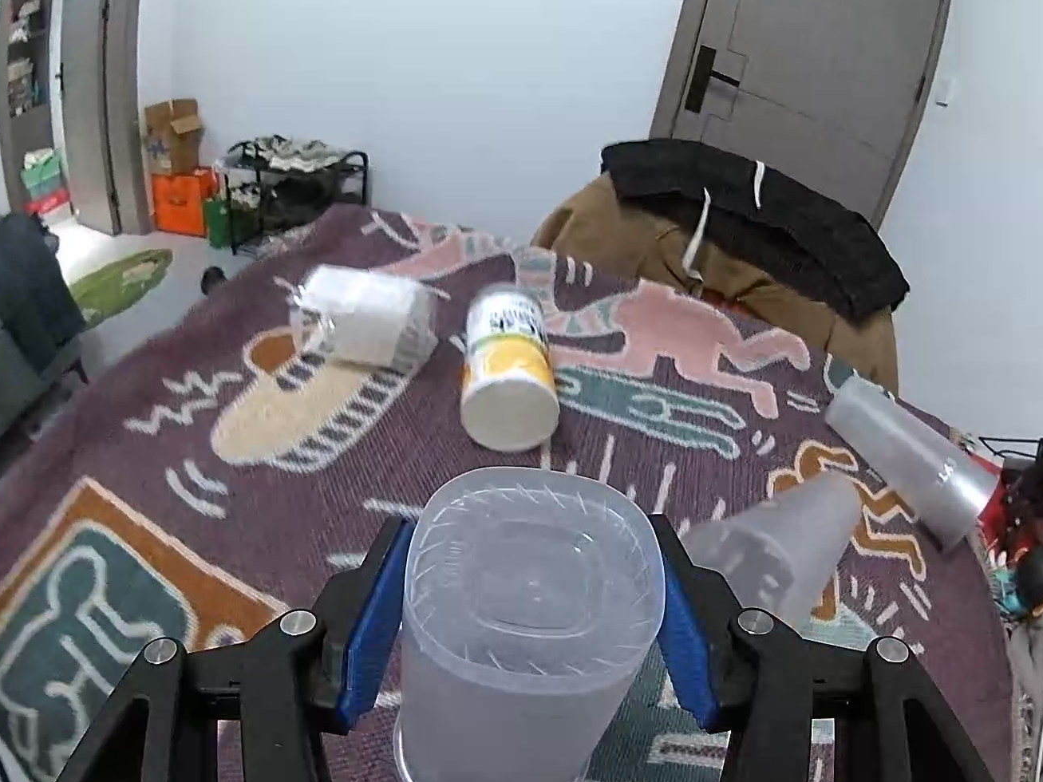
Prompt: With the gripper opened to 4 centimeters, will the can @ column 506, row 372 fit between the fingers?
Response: no

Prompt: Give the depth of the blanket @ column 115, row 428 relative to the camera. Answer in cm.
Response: 26.4 centimeters

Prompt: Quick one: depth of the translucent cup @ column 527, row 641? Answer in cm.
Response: 8.2 centimeters

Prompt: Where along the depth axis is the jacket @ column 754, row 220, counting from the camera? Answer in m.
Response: 0.614 meters

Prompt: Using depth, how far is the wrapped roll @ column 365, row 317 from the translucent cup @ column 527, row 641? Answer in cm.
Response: 30.2 centimeters

